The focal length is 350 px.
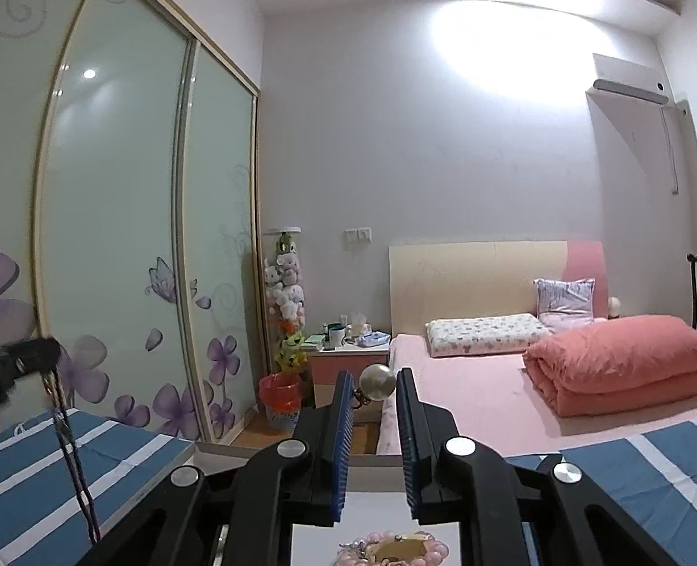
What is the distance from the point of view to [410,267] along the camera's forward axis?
2.116 m

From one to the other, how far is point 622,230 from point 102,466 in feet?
9.175

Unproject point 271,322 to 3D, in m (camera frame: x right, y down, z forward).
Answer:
(-0.480, 0.240, 2.133)

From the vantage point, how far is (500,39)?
196.0 cm

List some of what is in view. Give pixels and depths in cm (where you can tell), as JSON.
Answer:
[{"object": "pearl earring", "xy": [375, 382], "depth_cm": 12.0}, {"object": "pink bracelet", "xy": [392, 556]}]

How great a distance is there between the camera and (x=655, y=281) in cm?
184.2

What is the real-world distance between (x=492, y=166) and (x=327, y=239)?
3.861 feet

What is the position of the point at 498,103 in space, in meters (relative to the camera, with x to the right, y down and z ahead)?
(0.998, -1.243, 2.011)

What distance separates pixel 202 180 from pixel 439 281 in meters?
1.478

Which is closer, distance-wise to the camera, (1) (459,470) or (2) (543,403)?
(1) (459,470)

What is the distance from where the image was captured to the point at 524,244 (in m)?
1.987

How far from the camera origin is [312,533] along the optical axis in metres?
0.253

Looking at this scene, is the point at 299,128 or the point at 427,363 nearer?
the point at 427,363

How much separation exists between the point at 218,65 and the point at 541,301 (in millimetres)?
2417

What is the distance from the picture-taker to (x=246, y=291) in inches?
85.28

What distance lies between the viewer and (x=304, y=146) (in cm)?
225.4

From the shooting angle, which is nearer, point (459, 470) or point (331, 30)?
point (459, 470)

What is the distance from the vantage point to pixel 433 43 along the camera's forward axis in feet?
6.742
